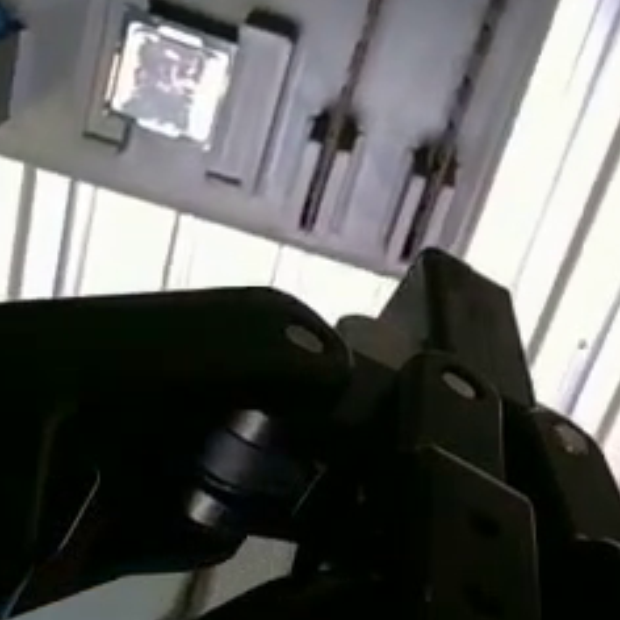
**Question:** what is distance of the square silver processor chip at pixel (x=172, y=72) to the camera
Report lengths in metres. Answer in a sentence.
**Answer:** Seen from the camera, the square silver processor chip at pixel (x=172, y=72) lies at a depth of 0.335 metres.

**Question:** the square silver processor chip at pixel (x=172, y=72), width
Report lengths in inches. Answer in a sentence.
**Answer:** To fit around the square silver processor chip at pixel (x=172, y=72), the fingers should spread 1.5 inches.

